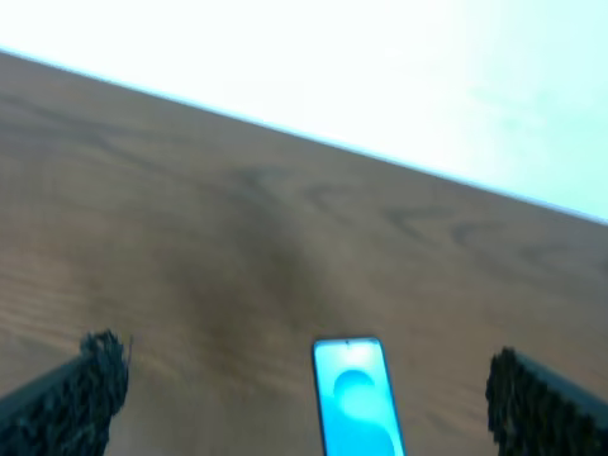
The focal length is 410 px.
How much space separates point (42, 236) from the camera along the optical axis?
16.20 inches

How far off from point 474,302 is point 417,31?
321 millimetres

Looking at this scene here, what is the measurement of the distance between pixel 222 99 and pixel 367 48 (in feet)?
0.667

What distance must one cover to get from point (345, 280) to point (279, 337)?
0.104 m

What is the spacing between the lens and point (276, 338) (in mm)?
412

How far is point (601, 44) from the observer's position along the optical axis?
17.12 inches

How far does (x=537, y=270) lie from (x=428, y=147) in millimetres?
223

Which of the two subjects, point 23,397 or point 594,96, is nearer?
point 23,397

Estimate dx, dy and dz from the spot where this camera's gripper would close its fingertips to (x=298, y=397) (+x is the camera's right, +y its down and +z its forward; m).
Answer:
(-0.005, 0.125, 0.290)

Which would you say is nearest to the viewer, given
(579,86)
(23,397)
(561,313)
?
(23,397)

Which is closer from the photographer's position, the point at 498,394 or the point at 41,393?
the point at 41,393

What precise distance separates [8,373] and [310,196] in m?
0.354

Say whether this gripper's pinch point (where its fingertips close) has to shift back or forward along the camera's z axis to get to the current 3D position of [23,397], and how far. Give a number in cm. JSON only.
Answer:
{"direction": "back", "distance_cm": 2.4}

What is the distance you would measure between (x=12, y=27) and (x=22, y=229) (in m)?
0.285

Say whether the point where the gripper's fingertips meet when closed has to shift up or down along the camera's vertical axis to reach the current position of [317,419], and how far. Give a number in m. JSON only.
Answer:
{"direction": "down", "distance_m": 0.143}

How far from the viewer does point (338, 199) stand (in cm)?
53.6

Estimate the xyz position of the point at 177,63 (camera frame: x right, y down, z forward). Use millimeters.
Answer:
(-159, -208, 521)

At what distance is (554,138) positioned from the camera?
0.535m

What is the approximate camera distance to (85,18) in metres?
0.490

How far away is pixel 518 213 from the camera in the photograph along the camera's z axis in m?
0.609

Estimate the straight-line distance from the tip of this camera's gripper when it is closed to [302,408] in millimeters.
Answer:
315

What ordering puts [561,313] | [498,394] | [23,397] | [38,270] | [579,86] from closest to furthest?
[23,397] → [498,394] → [38,270] → [579,86] → [561,313]

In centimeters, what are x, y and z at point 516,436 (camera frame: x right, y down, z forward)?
(4.6, 4.6, 8.9)

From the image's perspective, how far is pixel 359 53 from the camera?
47.8cm

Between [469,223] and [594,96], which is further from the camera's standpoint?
[469,223]

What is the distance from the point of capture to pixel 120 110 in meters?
0.530

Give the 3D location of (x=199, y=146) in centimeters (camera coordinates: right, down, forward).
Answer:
(-13.4, -10.5, 53.0)
